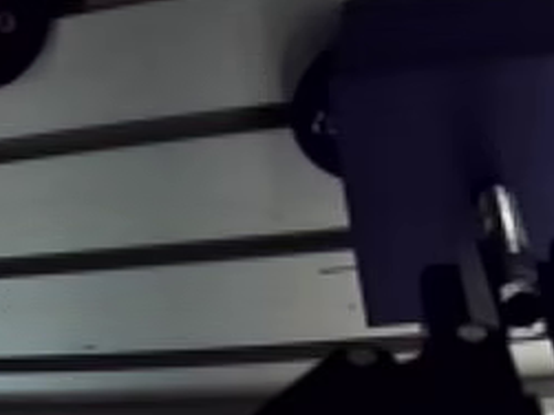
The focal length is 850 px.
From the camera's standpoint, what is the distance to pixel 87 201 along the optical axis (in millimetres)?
311

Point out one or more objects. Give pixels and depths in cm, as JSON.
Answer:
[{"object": "bolt", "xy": [504, 221], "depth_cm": 19.2}]

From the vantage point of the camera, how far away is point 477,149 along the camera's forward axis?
20.4cm

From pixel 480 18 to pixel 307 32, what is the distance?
6.6 cm

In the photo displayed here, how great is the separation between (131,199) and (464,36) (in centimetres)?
14.6

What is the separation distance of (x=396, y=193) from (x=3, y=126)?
0.160 m

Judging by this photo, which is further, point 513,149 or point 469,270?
point 513,149

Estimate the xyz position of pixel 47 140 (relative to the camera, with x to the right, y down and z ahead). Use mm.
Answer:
(-86, -25, 308)

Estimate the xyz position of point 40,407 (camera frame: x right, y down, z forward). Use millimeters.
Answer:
(-109, 91, 370)

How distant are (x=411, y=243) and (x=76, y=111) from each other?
0.137 metres

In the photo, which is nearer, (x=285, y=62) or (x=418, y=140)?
(x=418, y=140)

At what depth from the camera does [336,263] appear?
310mm

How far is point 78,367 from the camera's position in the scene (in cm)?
35.8

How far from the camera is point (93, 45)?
28.0cm

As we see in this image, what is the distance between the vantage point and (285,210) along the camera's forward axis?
302mm

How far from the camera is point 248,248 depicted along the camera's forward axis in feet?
1.042

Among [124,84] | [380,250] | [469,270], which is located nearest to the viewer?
[469,270]

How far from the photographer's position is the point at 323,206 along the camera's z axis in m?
0.298
